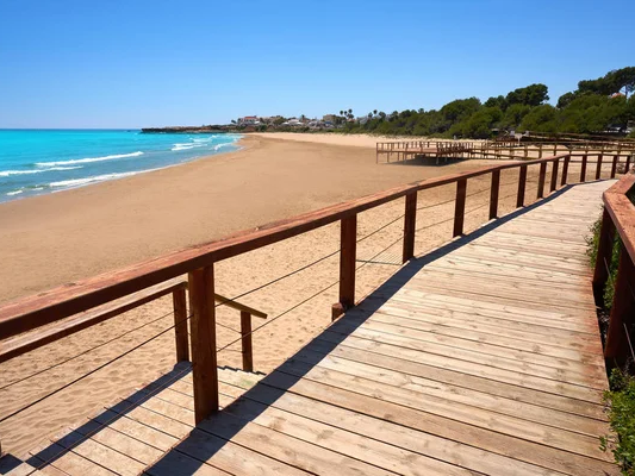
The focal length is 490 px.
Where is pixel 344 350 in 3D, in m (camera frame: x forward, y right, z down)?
(3.13, 0.17, 0.72)

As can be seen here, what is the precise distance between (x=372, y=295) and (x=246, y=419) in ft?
6.61

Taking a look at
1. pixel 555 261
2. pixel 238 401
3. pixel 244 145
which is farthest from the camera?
pixel 244 145

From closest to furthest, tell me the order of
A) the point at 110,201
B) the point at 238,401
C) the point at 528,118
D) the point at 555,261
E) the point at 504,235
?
the point at 238,401 → the point at 555,261 → the point at 504,235 → the point at 110,201 → the point at 528,118

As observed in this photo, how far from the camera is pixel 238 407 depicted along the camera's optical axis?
8.09ft

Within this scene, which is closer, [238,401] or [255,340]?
[238,401]

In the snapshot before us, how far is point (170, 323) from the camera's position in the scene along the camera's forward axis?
257 inches

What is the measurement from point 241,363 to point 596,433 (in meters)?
3.82

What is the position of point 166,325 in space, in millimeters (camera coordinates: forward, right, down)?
(6552, -2037, 1179)

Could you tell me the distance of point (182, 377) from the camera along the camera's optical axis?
12.0 ft

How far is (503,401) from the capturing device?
2546 millimetres

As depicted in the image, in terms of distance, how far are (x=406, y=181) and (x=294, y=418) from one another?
64.9ft

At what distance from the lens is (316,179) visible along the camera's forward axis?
76.8ft

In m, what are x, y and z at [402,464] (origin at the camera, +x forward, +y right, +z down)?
(2.04, 0.35, 0.95)

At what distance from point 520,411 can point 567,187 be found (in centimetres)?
1068

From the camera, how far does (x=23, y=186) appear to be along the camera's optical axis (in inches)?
941

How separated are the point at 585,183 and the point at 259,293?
370 inches

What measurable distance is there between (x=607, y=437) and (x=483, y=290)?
85.3 inches

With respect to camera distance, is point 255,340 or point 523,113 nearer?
point 255,340

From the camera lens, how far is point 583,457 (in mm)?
2089

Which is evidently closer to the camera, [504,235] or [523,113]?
[504,235]

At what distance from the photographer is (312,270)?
8.75 metres

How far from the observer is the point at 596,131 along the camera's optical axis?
41169 millimetres
